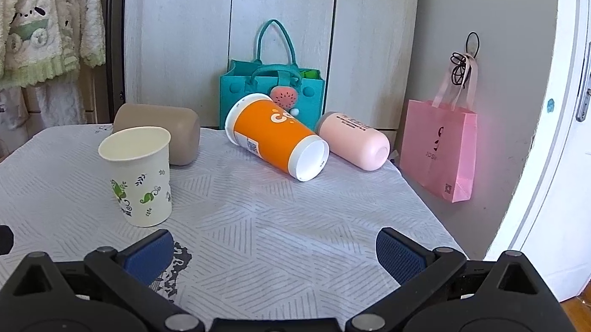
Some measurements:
Question: How wide should I open the fingers to get around the pink cup @ x=355, y=141? Answer in a sentence.
Answer: The width of the pink cup @ x=355, y=141 is 5.8 centimeters.

Question: whats closer to the camera the orange cup @ x=277, y=136 or the pink bag @ x=442, y=152
Answer in a sentence.
Answer: Between the pink bag @ x=442, y=152 and the orange cup @ x=277, y=136, the nearer to the camera turns out to be the orange cup.

Question: gripper aperture needed for the orange cup @ x=277, y=136? Answer in a sentence.
Answer: Side to side, the width of the orange cup @ x=277, y=136 is about 6.8 centimeters.

Question: Along whichever side is longest, how long is the orange cup @ x=277, y=136? Answer in a sentence.
Answer: Judging from the image, the orange cup @ x=277, y=136 is about 15.1 centimeters long.

Question: For the brown cup @ x=180, y=131 and the pink cup @ x=355, y=141, whose distance to the camera is larger? Answer in a sentence.
Answer: Of the pair the brown cup @ x=180, y=131 and the pink cup @ x=355, y=141, the one farther out is the pink cup.

